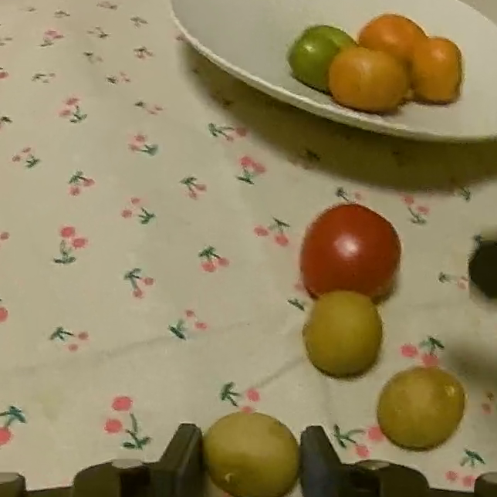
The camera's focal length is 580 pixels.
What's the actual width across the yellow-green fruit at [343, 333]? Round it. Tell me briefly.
3 cm, roughly.
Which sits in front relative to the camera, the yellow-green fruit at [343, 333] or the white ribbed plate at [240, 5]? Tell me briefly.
The yellow-green fruit, I think.
